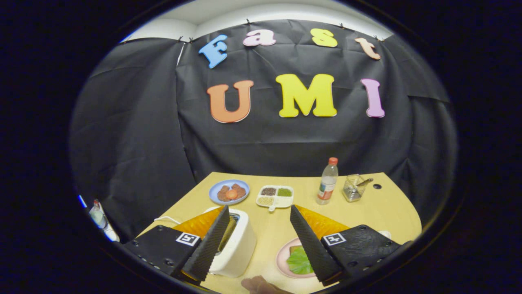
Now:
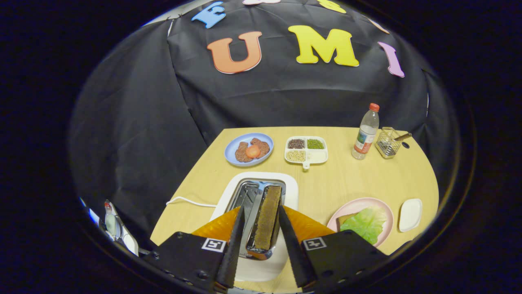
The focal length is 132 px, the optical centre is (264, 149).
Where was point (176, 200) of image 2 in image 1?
[164, 219]
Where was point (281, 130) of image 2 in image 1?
[259, 178]
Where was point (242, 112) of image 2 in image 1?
[229, 160]
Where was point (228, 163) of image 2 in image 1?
[210, 200]
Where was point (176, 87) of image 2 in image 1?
[177, 125]
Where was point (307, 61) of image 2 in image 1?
[288, 114]
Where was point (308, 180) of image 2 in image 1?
[272, 220]
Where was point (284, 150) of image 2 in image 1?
[257, 196]
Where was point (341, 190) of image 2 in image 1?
hidden
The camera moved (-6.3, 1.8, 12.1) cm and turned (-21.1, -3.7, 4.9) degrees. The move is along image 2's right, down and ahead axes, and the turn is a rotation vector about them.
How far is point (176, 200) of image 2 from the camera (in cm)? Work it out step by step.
In image 1: (164, 219)
Lens distortion: too large to triangulate
Depth ~ 36.3 cm
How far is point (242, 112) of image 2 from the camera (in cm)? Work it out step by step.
In image 1: (229, 160)
Lens distortion: too large to triangulate
Depth ~ 75.4 cm
